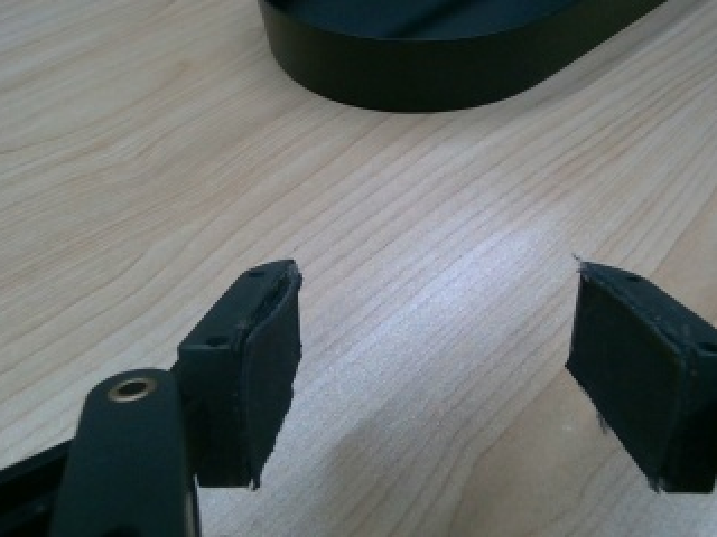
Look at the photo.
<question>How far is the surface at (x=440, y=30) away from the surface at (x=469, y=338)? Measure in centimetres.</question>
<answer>approximately 16.0 cm</answer>
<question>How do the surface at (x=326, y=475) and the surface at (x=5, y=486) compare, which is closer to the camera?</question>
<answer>the surface at (x=5, y=486)</answer>
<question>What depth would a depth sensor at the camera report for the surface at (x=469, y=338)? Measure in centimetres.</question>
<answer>approximately 13.5 cm</answer>
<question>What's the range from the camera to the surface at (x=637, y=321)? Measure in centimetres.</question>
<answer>approximately 7.4 cm</answer>
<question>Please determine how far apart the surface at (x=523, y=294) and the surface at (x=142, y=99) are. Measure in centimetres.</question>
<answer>approximately 18.1 cm</answer>
